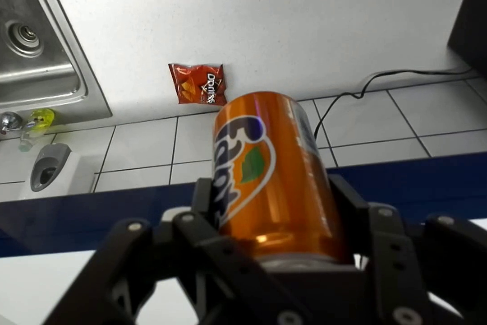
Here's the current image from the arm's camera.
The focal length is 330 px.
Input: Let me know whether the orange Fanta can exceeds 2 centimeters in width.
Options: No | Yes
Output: Yes
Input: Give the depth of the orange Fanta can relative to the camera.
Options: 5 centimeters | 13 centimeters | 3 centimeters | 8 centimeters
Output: 13 centimeters
